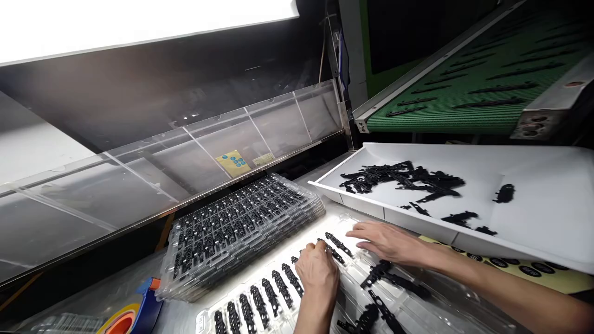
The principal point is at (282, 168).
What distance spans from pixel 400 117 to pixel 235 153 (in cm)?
56.5

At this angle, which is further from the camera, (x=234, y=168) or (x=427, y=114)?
(x=234, y=168)

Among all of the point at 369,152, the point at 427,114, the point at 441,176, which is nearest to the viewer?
the point at 427,114

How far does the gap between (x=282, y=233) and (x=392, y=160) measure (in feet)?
1.914

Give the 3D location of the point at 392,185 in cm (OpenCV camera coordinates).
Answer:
(37.8, 7.8, 50.3)

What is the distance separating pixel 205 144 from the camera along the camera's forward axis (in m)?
0.515

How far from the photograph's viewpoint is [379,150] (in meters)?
0.655

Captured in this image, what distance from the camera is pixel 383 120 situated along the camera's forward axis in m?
0.468

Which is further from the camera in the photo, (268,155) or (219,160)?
(268,155)

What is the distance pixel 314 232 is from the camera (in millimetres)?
443

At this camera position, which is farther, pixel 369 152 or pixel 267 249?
pixel 369 152

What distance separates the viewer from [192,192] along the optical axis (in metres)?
0.572

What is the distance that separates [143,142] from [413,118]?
780 millimetres

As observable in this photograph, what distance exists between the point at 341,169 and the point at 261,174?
1.714 ft

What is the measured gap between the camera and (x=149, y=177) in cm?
48.7

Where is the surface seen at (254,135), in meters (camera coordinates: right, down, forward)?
(-0.111, -0.172, 0.576)

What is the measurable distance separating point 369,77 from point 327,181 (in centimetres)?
74.0

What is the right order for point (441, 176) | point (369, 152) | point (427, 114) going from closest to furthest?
point (427, 114) → point (441, 176) → point (369, 152)

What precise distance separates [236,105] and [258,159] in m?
0.296

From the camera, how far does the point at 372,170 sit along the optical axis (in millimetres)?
590

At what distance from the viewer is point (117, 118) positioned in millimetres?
450

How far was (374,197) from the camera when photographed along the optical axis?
484 mm

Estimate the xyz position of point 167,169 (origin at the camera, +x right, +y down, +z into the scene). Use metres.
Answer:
(-0.394, 0.006, 0.502)
